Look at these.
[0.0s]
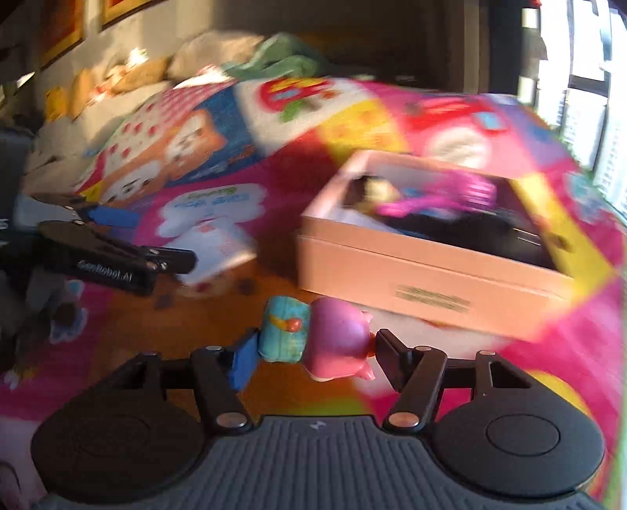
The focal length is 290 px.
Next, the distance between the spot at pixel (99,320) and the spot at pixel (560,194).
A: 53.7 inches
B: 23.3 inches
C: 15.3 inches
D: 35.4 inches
B

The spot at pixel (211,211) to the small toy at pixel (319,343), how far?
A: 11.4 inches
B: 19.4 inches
A

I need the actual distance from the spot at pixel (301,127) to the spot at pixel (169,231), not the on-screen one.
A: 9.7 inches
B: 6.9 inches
A

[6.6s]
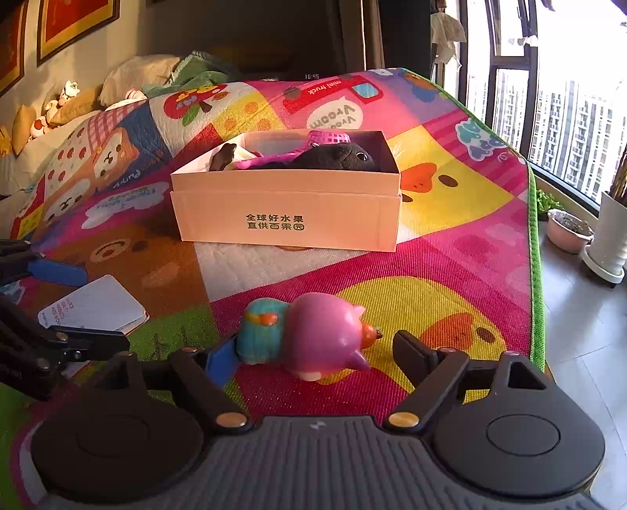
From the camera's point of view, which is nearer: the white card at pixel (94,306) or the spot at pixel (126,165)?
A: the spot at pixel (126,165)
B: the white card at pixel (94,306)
B

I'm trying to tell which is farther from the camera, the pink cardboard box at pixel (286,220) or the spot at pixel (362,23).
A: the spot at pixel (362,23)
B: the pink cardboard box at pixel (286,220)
A

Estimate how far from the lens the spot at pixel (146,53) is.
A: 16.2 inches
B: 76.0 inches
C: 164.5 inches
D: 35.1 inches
D

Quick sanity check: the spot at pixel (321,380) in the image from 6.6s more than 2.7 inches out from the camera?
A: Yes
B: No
A

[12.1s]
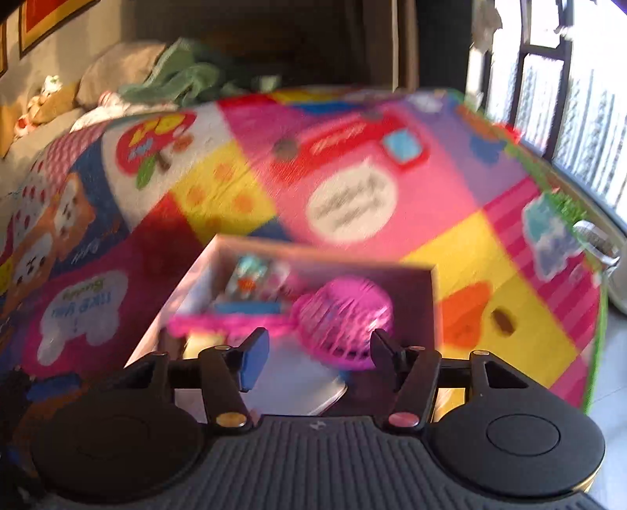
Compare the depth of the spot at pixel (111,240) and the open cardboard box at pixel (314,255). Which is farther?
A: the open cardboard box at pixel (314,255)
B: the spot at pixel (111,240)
B

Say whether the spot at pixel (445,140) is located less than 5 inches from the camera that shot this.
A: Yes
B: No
B

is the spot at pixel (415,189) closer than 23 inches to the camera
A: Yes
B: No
A

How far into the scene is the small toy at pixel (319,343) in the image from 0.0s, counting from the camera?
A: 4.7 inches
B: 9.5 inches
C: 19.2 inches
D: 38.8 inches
A

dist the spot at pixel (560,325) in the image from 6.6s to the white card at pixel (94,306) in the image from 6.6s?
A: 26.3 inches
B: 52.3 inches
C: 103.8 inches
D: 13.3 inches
B

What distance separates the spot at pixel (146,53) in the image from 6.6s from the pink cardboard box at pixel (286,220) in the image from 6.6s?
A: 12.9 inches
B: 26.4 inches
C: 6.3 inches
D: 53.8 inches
D

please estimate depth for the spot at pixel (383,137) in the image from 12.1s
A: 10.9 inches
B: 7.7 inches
A

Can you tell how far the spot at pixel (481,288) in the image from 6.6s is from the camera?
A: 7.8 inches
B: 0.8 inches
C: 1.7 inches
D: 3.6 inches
A

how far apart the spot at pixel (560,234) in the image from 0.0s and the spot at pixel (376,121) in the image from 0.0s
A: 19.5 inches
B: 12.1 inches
B

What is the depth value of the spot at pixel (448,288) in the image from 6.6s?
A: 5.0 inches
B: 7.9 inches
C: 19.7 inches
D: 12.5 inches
B

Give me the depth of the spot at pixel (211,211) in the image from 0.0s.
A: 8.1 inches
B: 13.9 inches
B

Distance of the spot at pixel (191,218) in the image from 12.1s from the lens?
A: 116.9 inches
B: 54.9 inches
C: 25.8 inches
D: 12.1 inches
D

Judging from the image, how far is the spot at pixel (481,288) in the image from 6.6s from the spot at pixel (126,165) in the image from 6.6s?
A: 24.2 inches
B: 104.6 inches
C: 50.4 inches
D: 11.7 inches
A

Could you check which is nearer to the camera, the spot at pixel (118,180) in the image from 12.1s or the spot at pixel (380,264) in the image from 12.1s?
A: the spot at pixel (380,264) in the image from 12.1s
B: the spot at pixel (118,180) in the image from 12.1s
A

